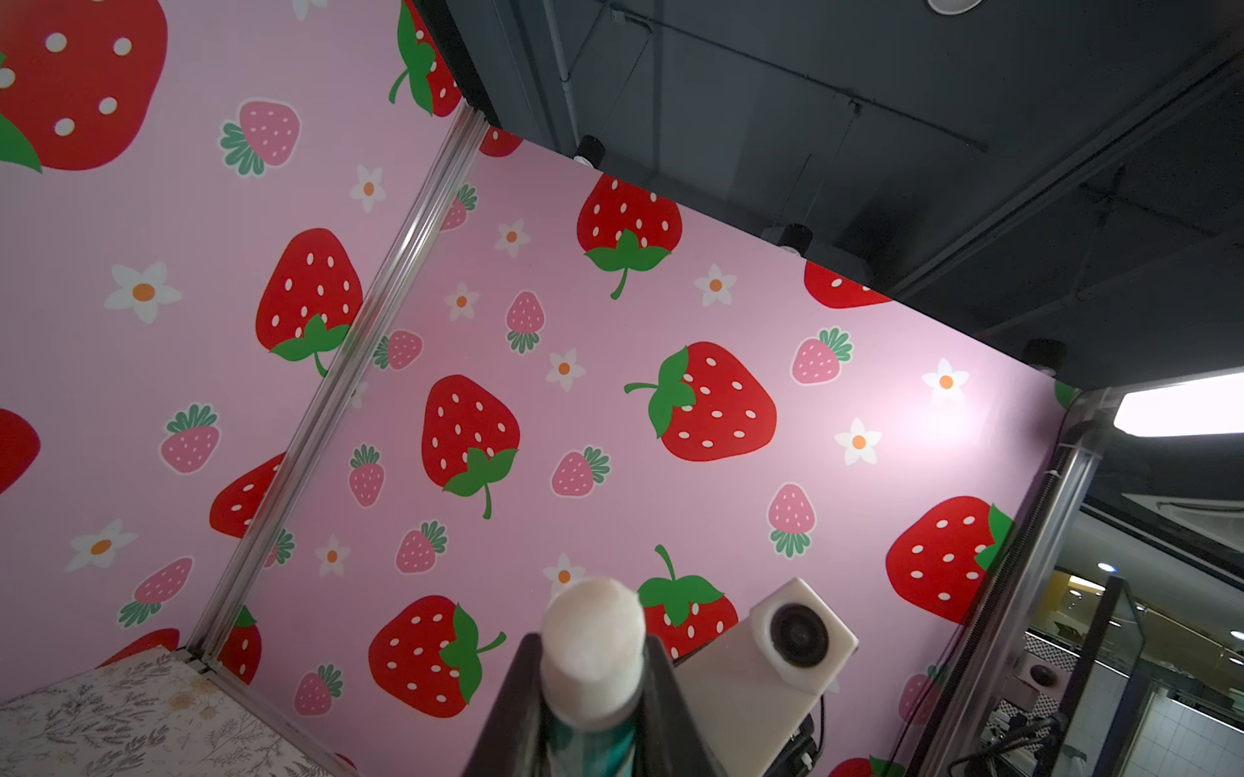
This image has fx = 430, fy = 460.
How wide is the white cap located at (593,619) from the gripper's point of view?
1.6 cm
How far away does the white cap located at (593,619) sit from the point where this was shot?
7.1 cm
